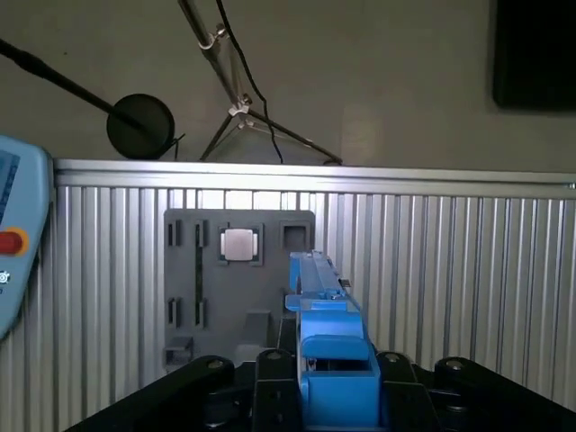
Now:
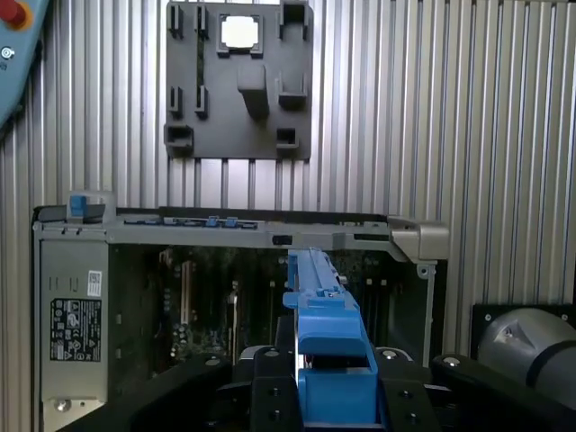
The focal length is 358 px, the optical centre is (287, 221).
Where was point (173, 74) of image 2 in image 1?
[171, 286]
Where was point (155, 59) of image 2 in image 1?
[153, 265]
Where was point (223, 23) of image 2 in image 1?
[222, 235]
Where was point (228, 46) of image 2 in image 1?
[227, 259]
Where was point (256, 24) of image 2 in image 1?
[256, 235]
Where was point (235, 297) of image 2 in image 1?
out of view
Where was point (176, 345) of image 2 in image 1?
out of view
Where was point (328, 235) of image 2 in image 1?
out of view
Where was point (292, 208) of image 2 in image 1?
hidden
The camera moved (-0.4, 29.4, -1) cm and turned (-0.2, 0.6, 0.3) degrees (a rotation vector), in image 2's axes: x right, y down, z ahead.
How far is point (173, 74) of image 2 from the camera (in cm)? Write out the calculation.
Match in image 1: (171, 286)
Lens distortion: small
Without the rotation = (171, 286) rotated by (0.2, -0.6, -0.3) degrees = (167, 286)
Shift in y = 286 − 74 = 212 px
Pixels from centre = 286 − 221 = 65 px
Depth = (focal length × move down − pixels from centre × move ahead) ÷ shift = (358 × 29.4 − 65 × (-1)) ÷ 212 = (10525.2 − (-65)) ÷ 212 = 10590.2 ÷ 212 = 50.0 cm
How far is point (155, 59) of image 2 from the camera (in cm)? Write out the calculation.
Match in image 1: (153, 265)
Lens distortion: small
Without the rotation = (153, 265) rotated by (0.2, -0.6, -0.3) degrees = (149, 265)
Shift in y = 265 − 59 = 206 px
Pixels from centre = 265 − 221 = 44 px
Depth = (focal length × move down − pixels from centre × move ahead) ÷ shift = (358 × 29.4 − 44 × (-1)) ÷ 206 = (10525.2 − (-44)) ÷ 206 = 10569.2 ÷ 206 = 51.3 cm
